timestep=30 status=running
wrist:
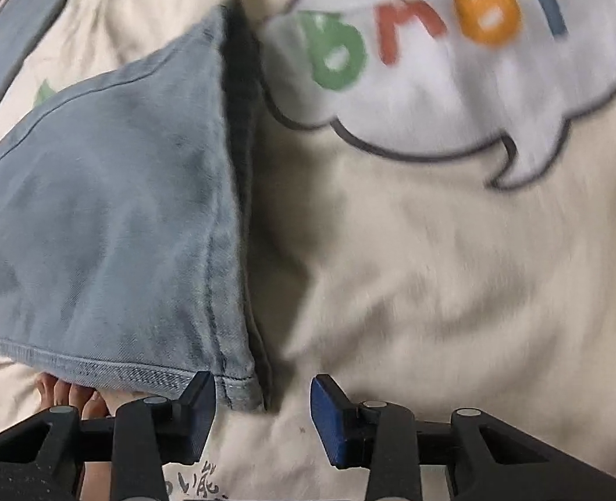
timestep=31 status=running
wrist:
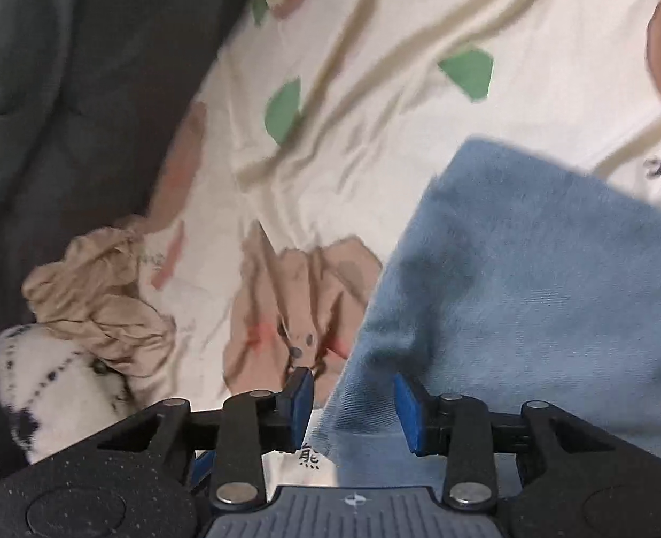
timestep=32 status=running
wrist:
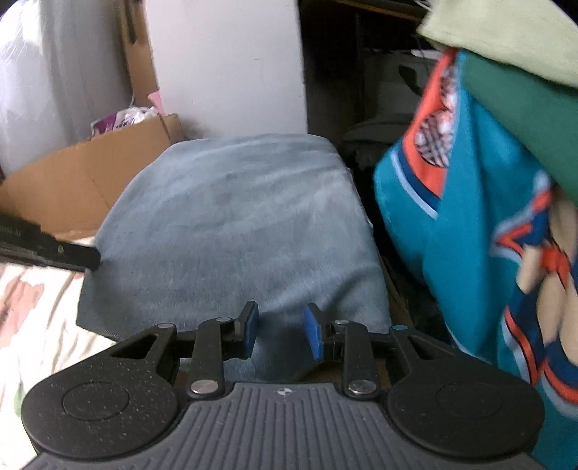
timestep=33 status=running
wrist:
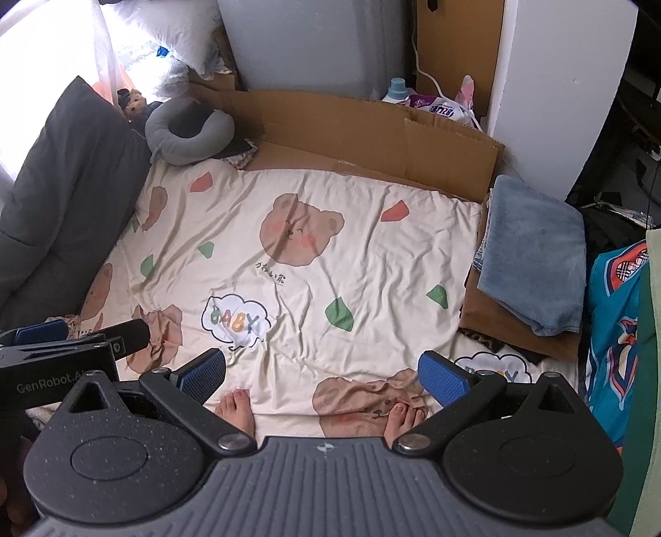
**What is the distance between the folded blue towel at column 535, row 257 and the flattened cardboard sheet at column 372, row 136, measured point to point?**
About 506 mm, straight-line.

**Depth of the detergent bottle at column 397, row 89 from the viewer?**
Estimated at 700 mm.

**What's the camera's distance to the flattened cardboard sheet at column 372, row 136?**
Roughly 753 mm.

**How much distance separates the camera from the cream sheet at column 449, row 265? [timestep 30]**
147 mm from the camera.

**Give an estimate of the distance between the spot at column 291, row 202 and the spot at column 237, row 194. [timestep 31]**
Best guess: 76 mm.

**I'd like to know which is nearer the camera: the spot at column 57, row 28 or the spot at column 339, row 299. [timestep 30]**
That would be the spot at column 339, row 299.

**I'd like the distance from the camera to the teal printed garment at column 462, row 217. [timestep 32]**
Maybe 167 mm.

